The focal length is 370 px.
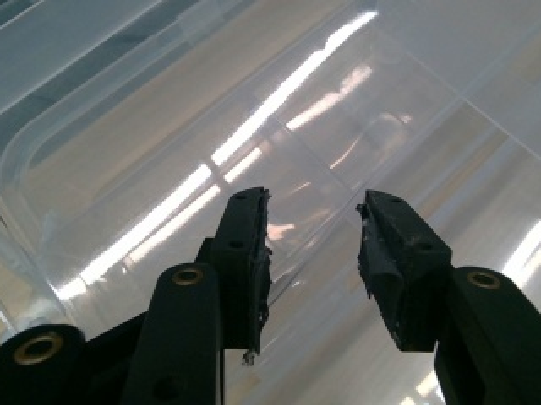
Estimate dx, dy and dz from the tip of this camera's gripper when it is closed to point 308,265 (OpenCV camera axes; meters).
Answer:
(0.013, 0.037, 0.146)

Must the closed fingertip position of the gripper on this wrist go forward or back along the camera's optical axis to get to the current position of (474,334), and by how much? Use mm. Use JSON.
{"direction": "back", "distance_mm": 53}

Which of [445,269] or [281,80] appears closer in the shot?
[445,269]

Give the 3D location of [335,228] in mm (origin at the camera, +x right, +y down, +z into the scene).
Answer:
(48, 19, 266)

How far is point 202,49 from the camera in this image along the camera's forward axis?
1.051 feet

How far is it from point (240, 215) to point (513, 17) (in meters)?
0.35

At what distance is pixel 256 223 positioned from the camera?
0.09 meters

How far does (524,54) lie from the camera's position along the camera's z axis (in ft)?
0.99

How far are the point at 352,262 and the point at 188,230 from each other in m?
0.12

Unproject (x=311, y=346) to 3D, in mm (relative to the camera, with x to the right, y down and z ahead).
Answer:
(28, 96, 242)

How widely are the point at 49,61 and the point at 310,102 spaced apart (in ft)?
0.72

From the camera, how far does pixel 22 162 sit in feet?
0.98

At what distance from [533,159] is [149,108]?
12.08 inches

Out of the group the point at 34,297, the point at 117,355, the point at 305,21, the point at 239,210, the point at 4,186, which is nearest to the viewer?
the point at 117,355

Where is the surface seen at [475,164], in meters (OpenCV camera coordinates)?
(0.158, -0.029, 0.275)

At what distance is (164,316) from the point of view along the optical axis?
6.3cm

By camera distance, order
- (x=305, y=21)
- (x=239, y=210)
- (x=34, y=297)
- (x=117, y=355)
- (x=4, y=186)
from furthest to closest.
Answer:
(x=305, y=21) → (x=4, y=186) → (x=34, y=297) → (x=239, y=210) → (x=117, y=355)

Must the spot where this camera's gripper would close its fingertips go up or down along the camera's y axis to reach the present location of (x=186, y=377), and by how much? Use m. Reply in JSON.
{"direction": "down", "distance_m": 0.016}

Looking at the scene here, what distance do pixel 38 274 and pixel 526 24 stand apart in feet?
1.47

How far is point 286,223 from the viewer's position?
0.27 meters

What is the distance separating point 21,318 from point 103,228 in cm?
8.2

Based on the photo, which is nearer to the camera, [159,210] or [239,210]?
[239,210]

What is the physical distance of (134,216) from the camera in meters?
0.28

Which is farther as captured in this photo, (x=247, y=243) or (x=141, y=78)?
(x=141, y=78)

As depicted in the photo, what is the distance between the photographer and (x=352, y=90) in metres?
0.30

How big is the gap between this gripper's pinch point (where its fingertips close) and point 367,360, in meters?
0.17

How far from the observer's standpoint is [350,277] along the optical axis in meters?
0.26
